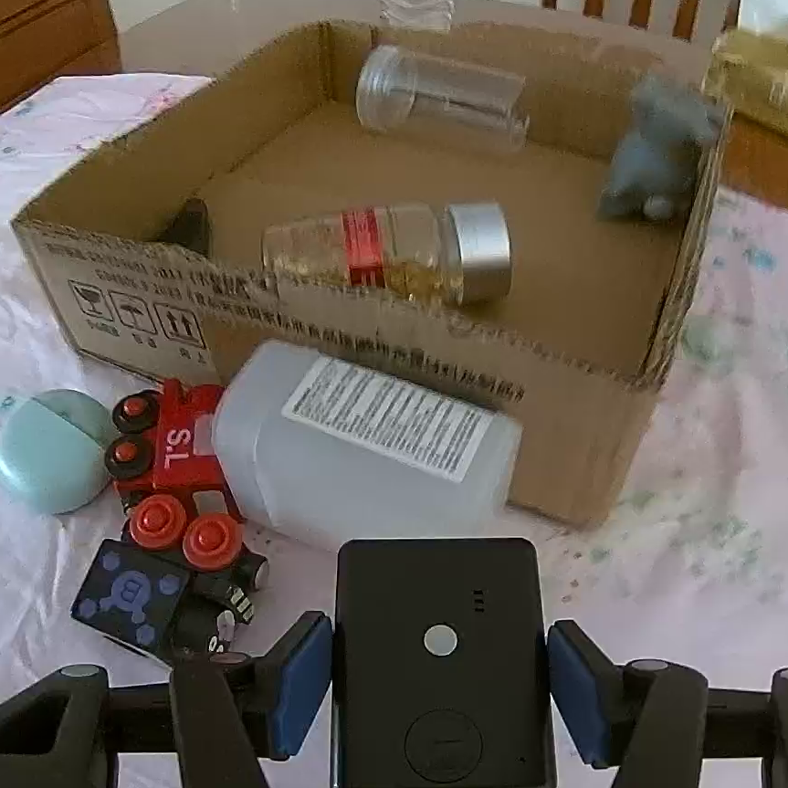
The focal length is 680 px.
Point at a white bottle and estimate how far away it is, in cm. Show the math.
Location: (364, 449)
Edge pixels: (216, 415), (500, 509)
Apparent span = √((500 − 216)² + (509 − 415)²) = 299 px
Physical span ≈ 8.5 cm
Depth = focal length × physical span ÷ apparent span = 680 × 8.5 ÷ 299 = 19.3 cm
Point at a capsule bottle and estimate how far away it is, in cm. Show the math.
Location: (392, 249)
Edge pixels: (262, 259), (510, 254)
Apparent span = √((510 − 262)² + (259 − 254)²) = 248 px
Physical span ≈ 9.2 cm
Depth = focal length × physical span ÷ apparent span = 680 × 9.2 ÷ 248 = 25.2 cm
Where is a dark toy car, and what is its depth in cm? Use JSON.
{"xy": [162, 588], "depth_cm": 19.2}
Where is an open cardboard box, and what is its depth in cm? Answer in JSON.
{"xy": [372, 330], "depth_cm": 19.4}
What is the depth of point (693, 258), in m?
0.210
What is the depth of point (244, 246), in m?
0.293
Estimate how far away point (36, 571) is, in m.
0.221
